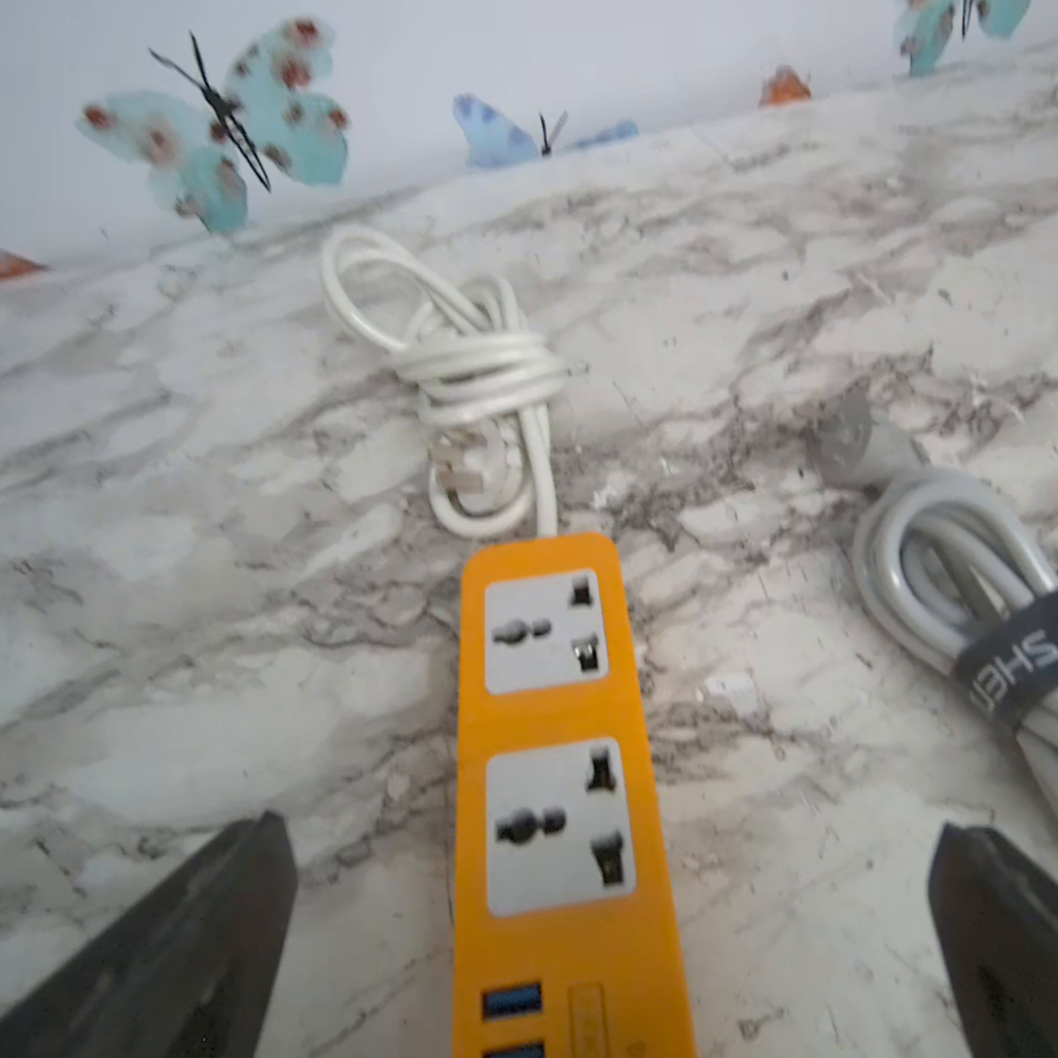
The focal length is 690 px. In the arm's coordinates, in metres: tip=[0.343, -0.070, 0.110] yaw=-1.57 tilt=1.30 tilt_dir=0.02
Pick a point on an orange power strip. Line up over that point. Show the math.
Orange power strip: at (565, 964)
Where the gripper would land: (632, 996)
Error right in the image ≈ -0.015 m
Error up in the image ≈ 0.005 m
Image right, in the arm's axes = (cos(yaw), sin(yaw)) = (cos(-1.57), sin(-1.57)) = (0.001, -1.000)
Image up, in the arm's axes = (-sin(yaw), cos(yaw)) = (1.000, 0.001)
Move = error right · image right + error up · image up = -0.015 · (0.001, -1.000) + 0.005 · (1.000, 0.001) = (0.005, 0.015) m
Target = tip + move = (0.343, -0.070) + (0.005, 0.015) = (0.348, -0.055) m
Length of the move = √(0.005² + 0.015²) = 0.016 m
Lined up already (within 0.02 m)? 0.016 < 0.02, so yes
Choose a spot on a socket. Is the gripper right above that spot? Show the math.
Socket: at (544, 613)
Where the gripper would land: (632, 996)
Error right in the image ≈ -0.023 m
Error up in the image ≈ 0.085 m
Image right, in the arm's axes = (cos(yaw), sin(yaw)) = (cos(-1.57), sin(-1.57)) = (0.001, -1.000)
Image up, in the arm's axes = (-sin(yaw), cos(yaw)) = (1.000, 0.001)
Move = error right · image right + error up · image up = -0.023 · (0.001, -1.000) + 0.085 · (1.000, 0.001) = (0.085, 0.023) m
Target = tip + move = (0.343, -0.070) + (0.085, 0.023) = (0.428, -0.047) m
Length of the move = √(0.085² + 0.023²) = 0.088 m
Lined up (within 0.02 m)? 0.088 ≥ 0.02, so no
